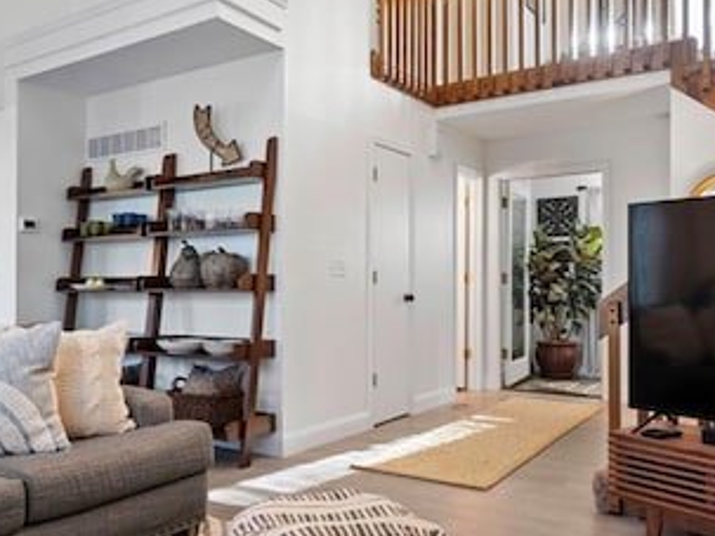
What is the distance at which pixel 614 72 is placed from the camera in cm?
564

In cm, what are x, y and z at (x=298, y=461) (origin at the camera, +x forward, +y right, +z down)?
(443, -37, 114)

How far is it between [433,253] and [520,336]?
220 centimetres

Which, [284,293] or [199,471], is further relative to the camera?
[284,293]

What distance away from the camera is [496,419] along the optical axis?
5.90 m

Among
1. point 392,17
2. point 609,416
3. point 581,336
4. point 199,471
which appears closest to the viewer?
point 199,471

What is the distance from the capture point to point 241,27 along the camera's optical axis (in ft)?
13.9

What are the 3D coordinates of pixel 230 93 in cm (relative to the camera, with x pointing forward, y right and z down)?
(482, -86, -118)

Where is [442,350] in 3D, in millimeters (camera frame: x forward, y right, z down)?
(6586, 694, 698)

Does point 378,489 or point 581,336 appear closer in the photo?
point 378,489

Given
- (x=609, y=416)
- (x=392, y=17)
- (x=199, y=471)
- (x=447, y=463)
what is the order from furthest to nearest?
(x=392, y=17) > (x=447, y=463) > (x=609, y=416) > (x=199, y=471)

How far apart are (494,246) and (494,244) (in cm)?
2

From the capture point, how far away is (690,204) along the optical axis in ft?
10.6

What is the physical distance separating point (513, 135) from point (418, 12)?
166 centimetres

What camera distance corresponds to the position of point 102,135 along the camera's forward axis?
545cm

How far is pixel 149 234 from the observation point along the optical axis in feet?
16.1

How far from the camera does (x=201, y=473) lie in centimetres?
293

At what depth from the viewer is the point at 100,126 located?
5470 millimetres

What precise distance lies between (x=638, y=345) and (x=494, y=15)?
414 cm

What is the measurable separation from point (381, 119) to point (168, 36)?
1.90 metres

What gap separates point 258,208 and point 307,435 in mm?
1482

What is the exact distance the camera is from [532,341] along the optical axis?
863 centimetres
